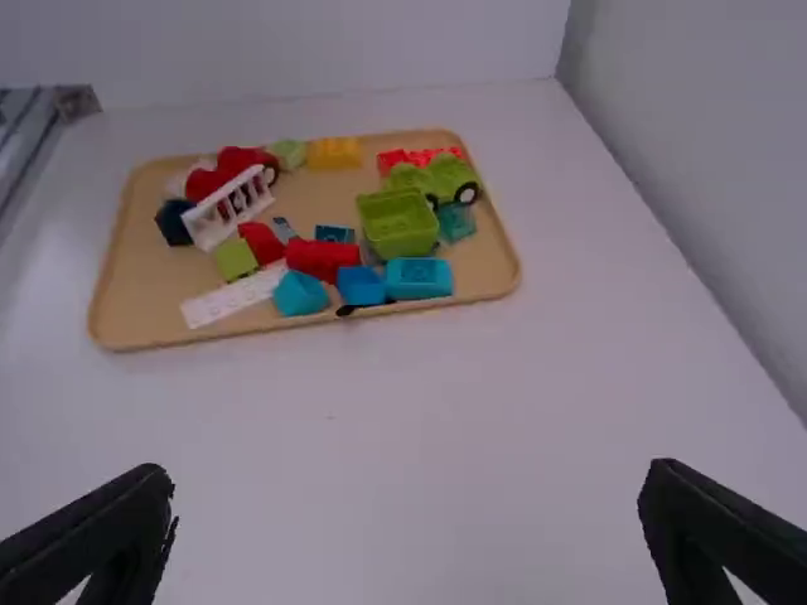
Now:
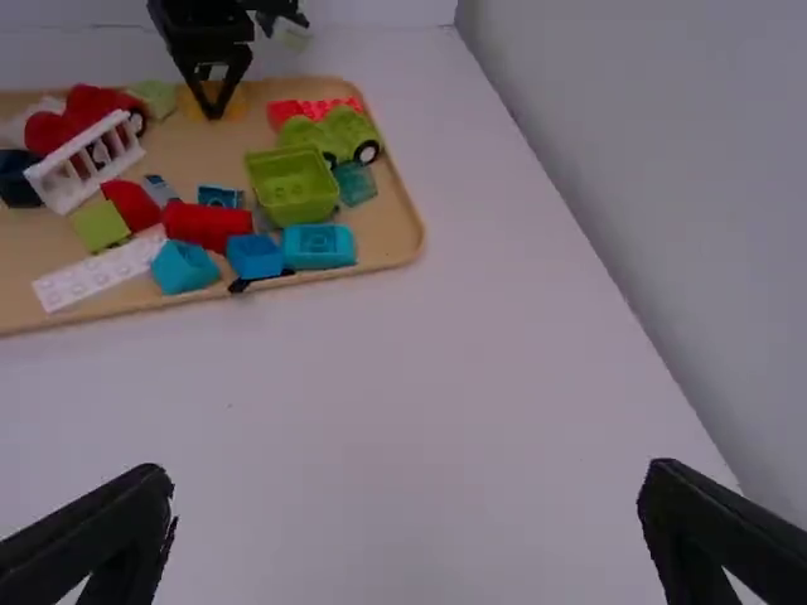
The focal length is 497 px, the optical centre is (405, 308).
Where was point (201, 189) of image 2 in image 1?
[318, 228]
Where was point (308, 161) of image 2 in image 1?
[411, 202]
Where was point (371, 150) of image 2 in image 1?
[470, 192]
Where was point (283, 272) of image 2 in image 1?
[385, 300]
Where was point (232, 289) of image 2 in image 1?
[339, 313]
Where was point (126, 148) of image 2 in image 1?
[260, 195]
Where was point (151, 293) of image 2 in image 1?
[272, 315]
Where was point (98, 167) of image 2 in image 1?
[237, 211]
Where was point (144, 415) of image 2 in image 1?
[259, 420]
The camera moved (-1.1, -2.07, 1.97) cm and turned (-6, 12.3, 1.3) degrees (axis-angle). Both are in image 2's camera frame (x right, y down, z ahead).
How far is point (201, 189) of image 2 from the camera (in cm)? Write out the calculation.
Match in image 1: (318, 228)
Lens distortion: small
Corrected for the turn = (318, 228) rotated by (6, -12.3, -1.3) degrees = (196, 170)
Shift in y = 170 − 189 = -19 px
Pixels from centre = 170 − 308 = -138 px
Depth = (focal length × move down − pixels from centre × move ahead) / shift = (497 × (-2.07) − (-138) × 1.97) / (-19) = (-1028.79 − (-271.86)) / (-19) = -756.93 / (-19) = 39.8 cm
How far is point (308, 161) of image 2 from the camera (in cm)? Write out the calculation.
Match in image 1: (411, 202)
Lens distortion: small
Corrected for the turn = (411, 202) rotated by (6, -12.3, -1.3) degrees = (298, 144)
Shift in y = 144 − 161 = -17 px
Pixels from centre = 144 − 308 = -164 px
Depth = (focal length × move down − pixels from centre × move ahead) / shift = (497 × (-2.07) − (-164) × 1.97) / (-17) = (-1028.79 − (-323.08)) / (-17) = -705.71 / (-17) = 41.5 cm
